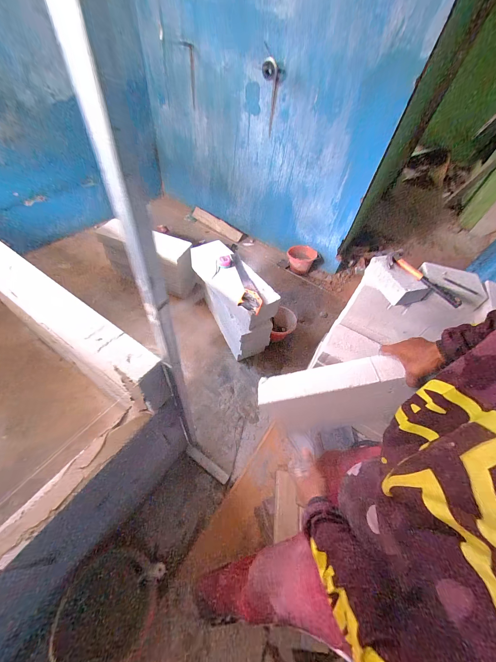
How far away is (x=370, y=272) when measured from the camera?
96.7 centimetres

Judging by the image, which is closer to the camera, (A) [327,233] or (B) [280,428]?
(B) [280,428]

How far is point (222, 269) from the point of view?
1.34 meters

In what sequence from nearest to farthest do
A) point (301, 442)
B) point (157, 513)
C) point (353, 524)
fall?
point (353, 524) → point (157, 513) → point (301, 442)

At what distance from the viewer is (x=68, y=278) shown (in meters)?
1.73

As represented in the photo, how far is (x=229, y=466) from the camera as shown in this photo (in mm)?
1165

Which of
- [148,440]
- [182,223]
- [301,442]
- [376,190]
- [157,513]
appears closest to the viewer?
[157,513]

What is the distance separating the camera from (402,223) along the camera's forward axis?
2.20m

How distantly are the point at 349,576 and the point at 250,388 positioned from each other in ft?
4.01

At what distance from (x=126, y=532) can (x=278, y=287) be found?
1833 millimetres

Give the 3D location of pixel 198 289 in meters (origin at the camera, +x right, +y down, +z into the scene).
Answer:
(-0.342, -0.291, 1.677)

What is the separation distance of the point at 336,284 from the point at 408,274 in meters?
1.35

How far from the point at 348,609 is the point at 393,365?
1.387 ft

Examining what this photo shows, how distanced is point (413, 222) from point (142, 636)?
3.02m

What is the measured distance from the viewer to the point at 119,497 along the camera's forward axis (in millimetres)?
977

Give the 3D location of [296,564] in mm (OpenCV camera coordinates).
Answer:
(98, 470, 492)

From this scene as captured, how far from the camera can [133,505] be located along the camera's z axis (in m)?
0.98

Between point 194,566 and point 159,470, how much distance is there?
368mm

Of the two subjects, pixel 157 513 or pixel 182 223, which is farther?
pixel 182 223

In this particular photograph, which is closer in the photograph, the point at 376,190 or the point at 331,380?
the point at 331,380

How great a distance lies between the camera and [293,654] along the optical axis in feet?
2.57

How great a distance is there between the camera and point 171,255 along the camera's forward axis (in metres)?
1.47

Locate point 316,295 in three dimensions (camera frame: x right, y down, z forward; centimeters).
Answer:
(62.2, -32.1, 219.5)
